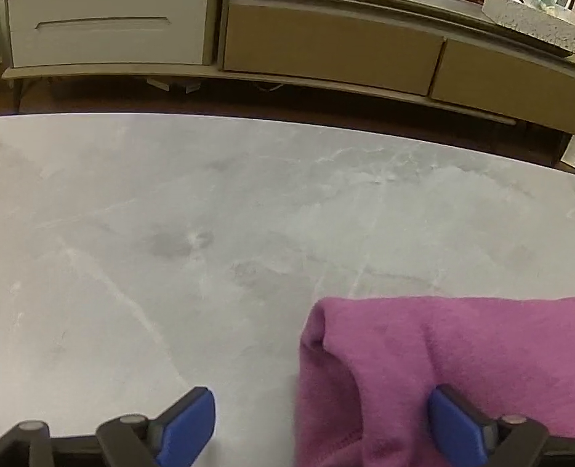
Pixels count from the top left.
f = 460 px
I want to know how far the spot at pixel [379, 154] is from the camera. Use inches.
~12.8 inches
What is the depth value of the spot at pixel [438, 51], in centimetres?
~111.4 centimetres
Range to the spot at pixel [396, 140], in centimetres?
~34.6 centimetres
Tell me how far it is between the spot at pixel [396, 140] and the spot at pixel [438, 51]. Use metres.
~0.926 metres
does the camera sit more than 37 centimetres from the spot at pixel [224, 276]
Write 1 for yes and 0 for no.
0
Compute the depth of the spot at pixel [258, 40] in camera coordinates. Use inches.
~43.9 inches
